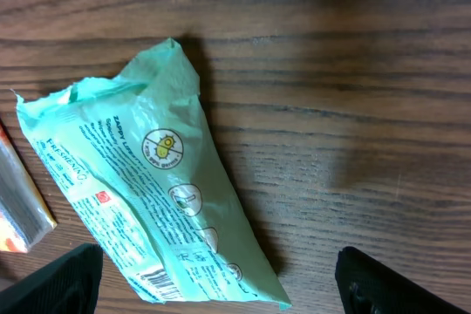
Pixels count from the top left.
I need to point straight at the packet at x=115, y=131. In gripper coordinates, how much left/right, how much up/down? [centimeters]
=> You'd move 3.3 cm left and 4.1 cm up.
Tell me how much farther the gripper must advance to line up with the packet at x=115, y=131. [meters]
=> About 0.013 m along the axis.
